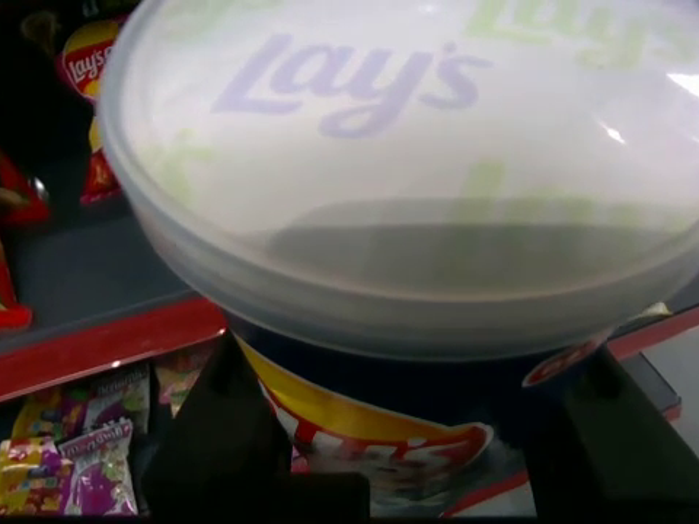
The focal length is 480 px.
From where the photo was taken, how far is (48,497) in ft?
2.27

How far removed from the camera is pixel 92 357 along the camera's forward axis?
395 millimetres

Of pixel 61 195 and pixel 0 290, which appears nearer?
pixel 0 290

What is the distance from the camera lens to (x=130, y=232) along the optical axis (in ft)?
1.58

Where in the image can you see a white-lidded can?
(436,146)

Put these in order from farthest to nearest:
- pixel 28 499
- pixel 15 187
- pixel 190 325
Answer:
pixel 28 499 > pixel 15 187 > pixel 190 325

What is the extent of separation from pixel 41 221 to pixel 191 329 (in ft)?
0.80

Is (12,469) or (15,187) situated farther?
(12,469)

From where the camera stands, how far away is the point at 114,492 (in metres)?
0.69

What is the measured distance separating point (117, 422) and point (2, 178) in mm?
428

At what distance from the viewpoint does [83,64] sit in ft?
1.54

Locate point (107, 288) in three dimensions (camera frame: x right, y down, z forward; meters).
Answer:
(-0.214, 0.024, 0.423)

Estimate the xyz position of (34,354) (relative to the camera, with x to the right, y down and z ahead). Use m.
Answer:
(-0.254, 0.075, 0.385)

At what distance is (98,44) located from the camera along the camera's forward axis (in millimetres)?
468

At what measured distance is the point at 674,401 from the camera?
3.685 feet

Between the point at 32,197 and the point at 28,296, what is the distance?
0.14 metres

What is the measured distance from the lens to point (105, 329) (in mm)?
391
